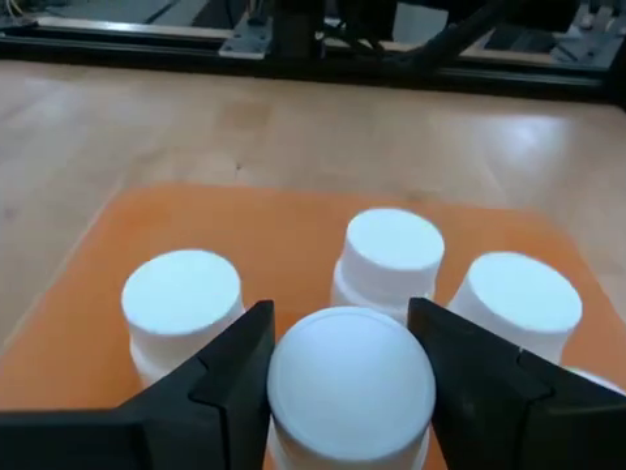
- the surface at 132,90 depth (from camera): 16 inches
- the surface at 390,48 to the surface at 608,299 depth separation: 11 inches
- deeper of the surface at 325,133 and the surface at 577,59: The surface at 577,59
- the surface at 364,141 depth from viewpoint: 14 inches
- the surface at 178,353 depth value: 5 inches
